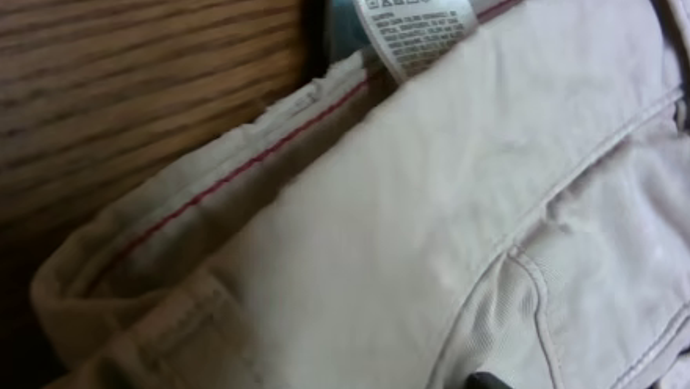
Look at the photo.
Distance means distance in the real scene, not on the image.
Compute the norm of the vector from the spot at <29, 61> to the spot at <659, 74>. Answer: 13.0 centimeters
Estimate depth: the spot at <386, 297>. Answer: 7.5 centimeters
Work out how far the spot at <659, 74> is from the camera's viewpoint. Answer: 11.9 centimeters
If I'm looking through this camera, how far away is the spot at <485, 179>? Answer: 9.2 centimeters
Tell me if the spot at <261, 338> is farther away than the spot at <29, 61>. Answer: No
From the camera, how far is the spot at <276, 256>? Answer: 6.6 centimeters
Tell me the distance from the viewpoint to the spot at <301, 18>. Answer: 13.0 centimeters
